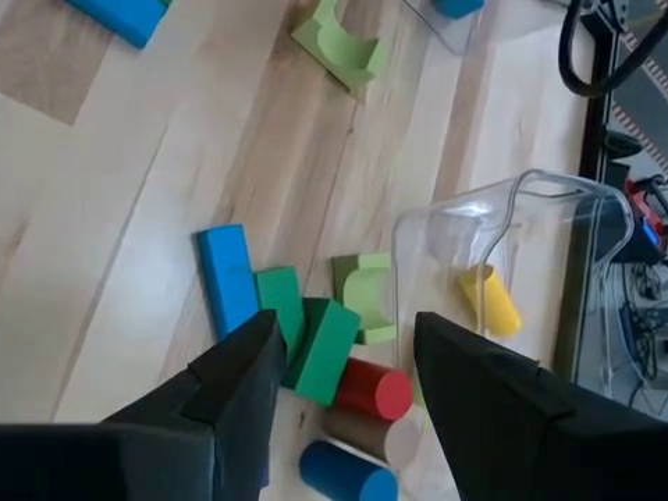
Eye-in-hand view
* **pixel x=546, y=41 z-depth (cm):** 52.9
* **far object pixel x=480, y=252 vs pixel x=301, y=382:** pixel x=480, y=252
* **pixel x=619, y=302 or pixel x=189, y=208 farther away:** pixel x=619, y=302
* **nearer the camera, pixel x=344, y=112 or pixel x=586, y=383:** pixel x=344, y=112
